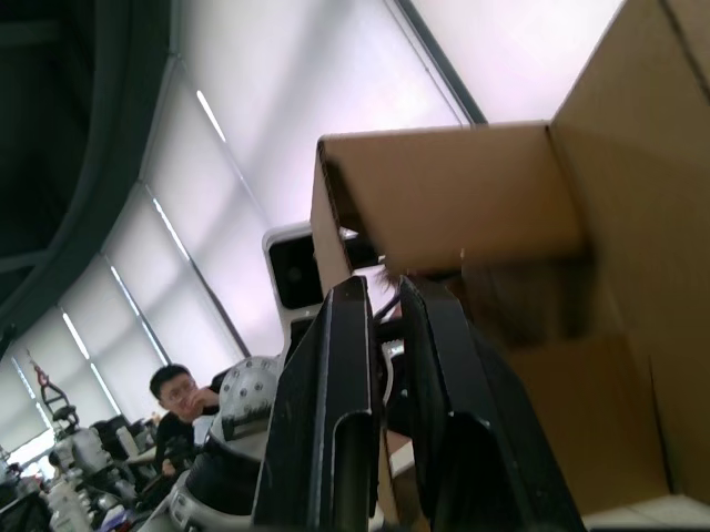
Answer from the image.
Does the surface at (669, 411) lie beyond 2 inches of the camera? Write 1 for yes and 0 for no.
1
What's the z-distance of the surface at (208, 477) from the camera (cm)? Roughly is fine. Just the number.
28
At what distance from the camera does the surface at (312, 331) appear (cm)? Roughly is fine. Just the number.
8
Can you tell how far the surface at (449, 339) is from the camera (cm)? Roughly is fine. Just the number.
7
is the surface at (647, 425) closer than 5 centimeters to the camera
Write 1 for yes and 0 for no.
0
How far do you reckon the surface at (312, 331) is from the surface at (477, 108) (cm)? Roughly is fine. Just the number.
112
